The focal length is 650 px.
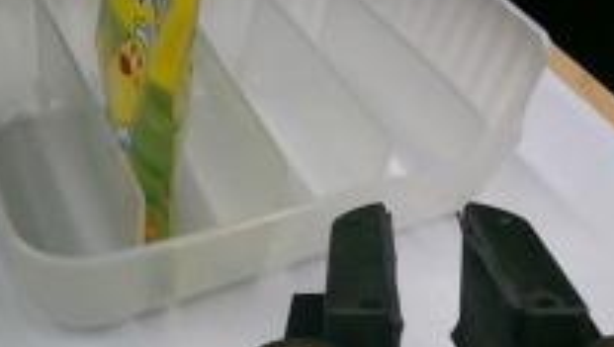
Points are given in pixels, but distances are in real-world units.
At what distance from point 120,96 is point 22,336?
0.309 ft

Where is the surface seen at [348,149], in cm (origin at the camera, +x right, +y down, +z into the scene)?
(2.0, -1.1, 30.1)

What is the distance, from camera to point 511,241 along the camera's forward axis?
0.086 meters

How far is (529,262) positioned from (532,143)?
0.328m

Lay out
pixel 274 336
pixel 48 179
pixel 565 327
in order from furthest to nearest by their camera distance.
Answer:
pixel 48 179, pixel 274 336, pixel 565 327

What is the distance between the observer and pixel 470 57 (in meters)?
0.326

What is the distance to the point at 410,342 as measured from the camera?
264mm

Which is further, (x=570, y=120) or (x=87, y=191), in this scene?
(x=570, y=120)

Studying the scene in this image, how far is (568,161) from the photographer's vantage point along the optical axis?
38.2 centimetres

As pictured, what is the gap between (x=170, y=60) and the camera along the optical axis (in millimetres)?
186

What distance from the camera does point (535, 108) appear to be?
0.419 meters

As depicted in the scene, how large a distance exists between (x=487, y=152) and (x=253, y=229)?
0.118 m

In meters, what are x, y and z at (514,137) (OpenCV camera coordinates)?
(0.097, -0.017, 0.294)

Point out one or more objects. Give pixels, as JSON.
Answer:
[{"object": "tray", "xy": [232, 81]}]

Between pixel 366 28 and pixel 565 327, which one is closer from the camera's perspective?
pixel 565 327

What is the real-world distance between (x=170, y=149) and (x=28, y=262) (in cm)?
5.8

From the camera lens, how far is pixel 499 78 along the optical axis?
31.1cm

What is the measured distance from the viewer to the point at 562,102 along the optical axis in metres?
0.433
